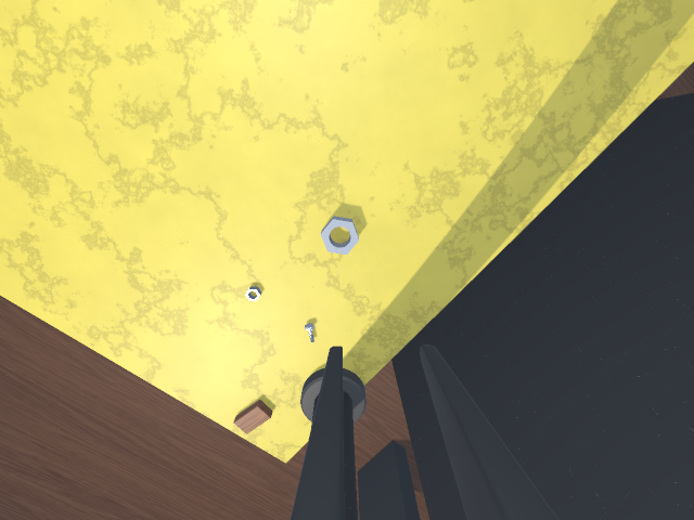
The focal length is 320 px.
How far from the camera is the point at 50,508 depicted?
5.421ft

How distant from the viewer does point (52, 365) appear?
1.387 meters

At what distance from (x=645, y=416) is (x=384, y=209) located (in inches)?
19.24

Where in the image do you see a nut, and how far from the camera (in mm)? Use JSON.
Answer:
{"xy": [338, 246], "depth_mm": 365}

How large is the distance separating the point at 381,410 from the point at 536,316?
38.82 inches

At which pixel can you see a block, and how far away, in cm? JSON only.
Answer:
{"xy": [253, 416], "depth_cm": 44.0}

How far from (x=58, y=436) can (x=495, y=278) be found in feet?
6.756

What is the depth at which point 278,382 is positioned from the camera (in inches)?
17.34

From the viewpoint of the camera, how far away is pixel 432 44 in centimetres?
31.8

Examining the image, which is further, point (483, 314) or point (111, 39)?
point (483, 314)

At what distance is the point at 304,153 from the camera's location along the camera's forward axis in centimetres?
34.8

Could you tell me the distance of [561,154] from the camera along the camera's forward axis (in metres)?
0.351

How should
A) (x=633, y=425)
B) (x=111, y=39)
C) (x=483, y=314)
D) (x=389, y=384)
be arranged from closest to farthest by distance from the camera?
(x=111, y=39) < (x=633, y=425) < (x=483, y=314) < (x=389, y=384)

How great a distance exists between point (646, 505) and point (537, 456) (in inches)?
5.92

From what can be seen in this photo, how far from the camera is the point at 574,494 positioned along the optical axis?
0.465 meters

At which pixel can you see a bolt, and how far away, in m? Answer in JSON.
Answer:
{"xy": [309, 329], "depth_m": 0.402}

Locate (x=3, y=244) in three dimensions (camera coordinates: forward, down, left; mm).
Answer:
(376, -19, 408)

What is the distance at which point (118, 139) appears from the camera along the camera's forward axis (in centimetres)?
34.2

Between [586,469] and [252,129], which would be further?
[586,469]

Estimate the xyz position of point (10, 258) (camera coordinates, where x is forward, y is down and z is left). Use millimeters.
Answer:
(381, -2, 406)
